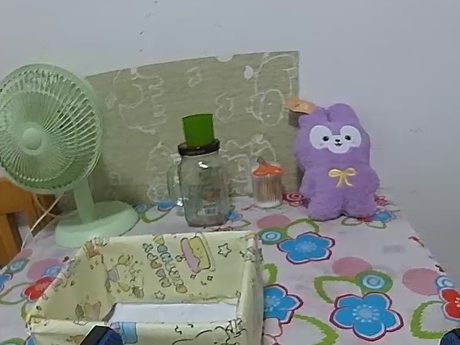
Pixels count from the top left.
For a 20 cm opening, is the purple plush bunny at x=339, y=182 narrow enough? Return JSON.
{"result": true}
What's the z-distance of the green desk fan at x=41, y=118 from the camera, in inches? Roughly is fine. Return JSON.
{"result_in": 19}
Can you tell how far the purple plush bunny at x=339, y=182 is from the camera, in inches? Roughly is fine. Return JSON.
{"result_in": 25}
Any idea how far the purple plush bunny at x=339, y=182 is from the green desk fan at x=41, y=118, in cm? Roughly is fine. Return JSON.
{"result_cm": 49}
